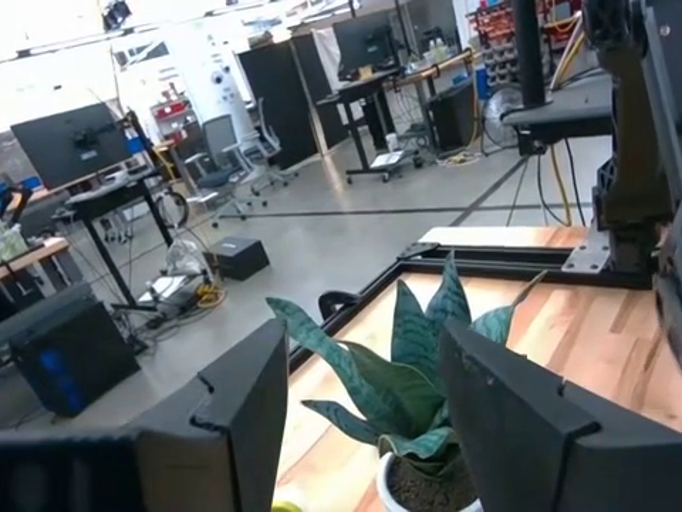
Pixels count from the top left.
Identify whichever of the surface at (363, 377) and the surface at (216, 343) lies farther from the camera. Format: JSON
=> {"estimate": "surface at (216, 343)"}
distance camera the surface at (198, 337)
Use m. Format: JSON
=> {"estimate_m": 2.77}
Depth of the surface at (83, 334) from the viewer? Use m. Format: JSON
=> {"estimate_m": 2.36}
What's the spatial distance between the surface at (363, 377) and the surface at (216, 343)? Use m. Format: JSON
=> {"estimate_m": 2.46}
Looking at this photo, what's the depth of the surface at (9, 103)? Use m. Format: JSON
=> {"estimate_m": 3.87}
Estimate depth: the surface at (108, 279). Use m. Format: JSON
=> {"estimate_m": 3.57}
How far is the surface at (198, 337) located from the surface at (108, 279)? Use m. Format: JSON
=> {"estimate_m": 1.29}
